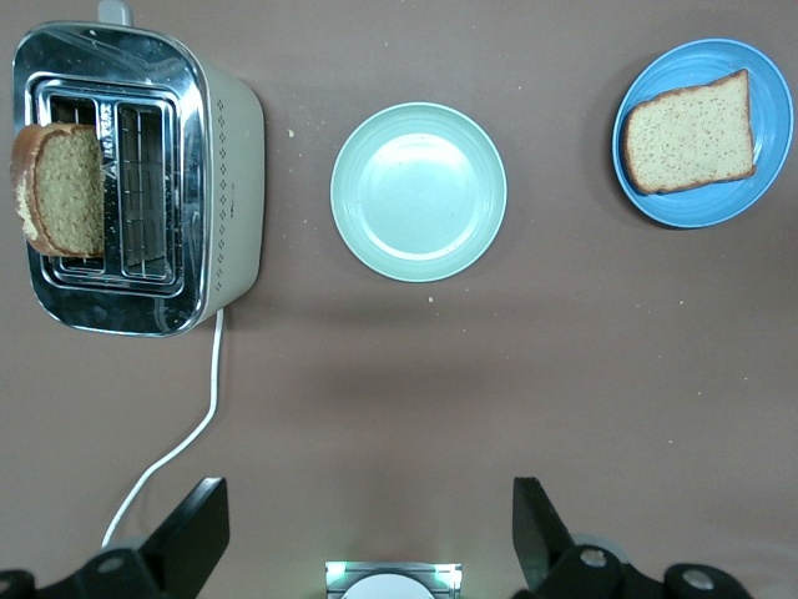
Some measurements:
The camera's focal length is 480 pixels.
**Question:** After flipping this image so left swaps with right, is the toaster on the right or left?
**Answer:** Right

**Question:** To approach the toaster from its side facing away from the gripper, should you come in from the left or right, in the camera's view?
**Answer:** Left

